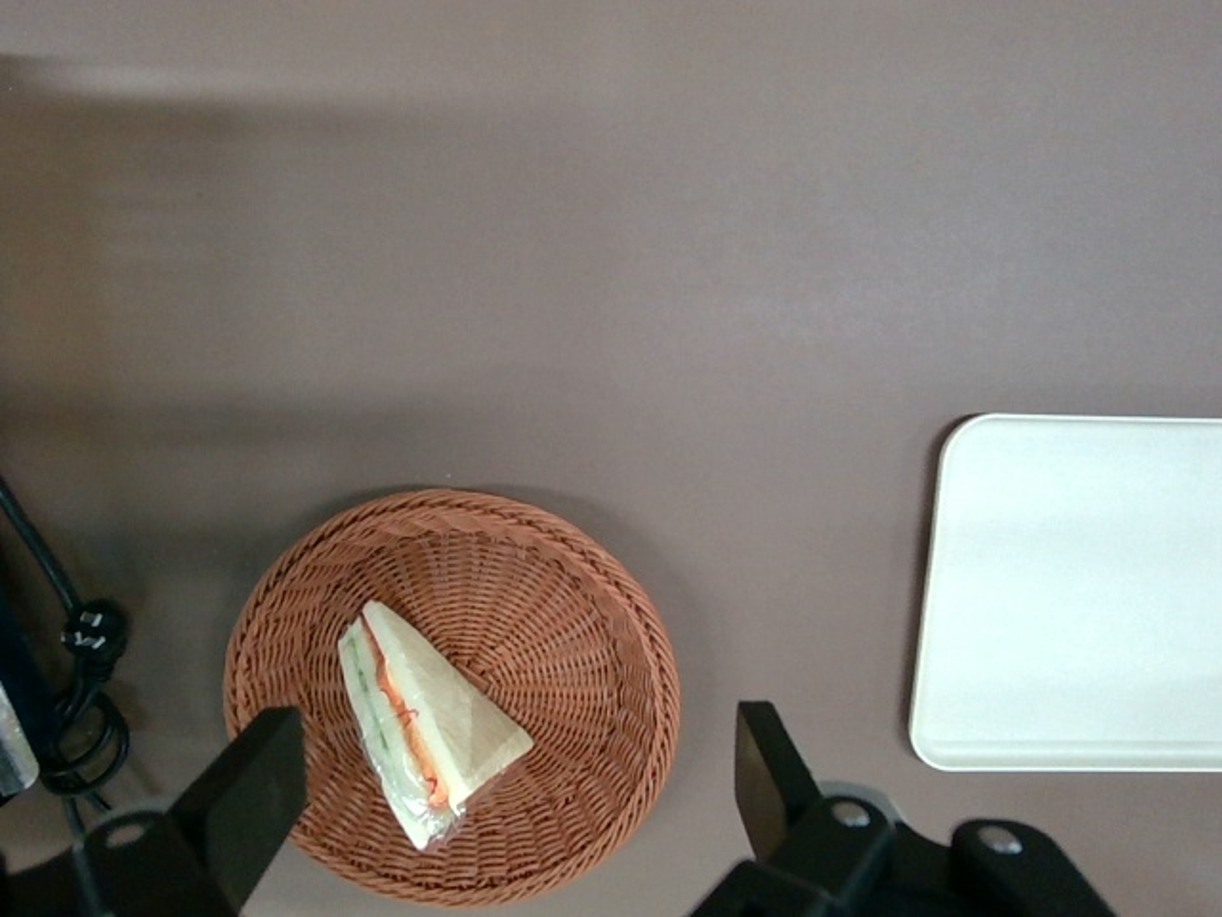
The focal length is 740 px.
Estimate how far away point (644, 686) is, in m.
0.492
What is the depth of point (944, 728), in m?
0.546
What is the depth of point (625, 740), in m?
0.520
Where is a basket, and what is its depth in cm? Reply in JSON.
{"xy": [575, 610], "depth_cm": 51.4}
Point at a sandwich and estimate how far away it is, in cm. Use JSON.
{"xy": [422, 723], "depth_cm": 43.7}
